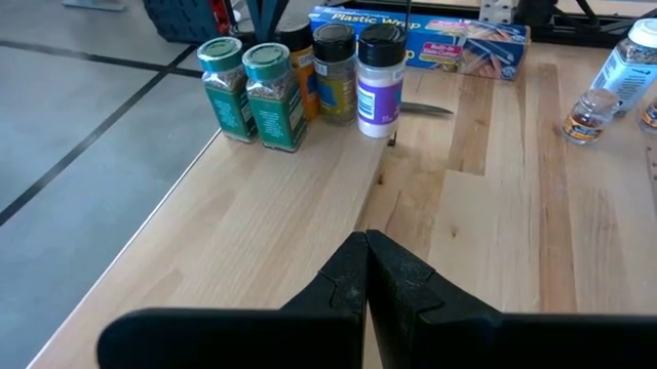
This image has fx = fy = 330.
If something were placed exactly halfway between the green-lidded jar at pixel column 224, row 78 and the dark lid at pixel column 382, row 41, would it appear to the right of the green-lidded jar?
yes

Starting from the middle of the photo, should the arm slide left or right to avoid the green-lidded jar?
right

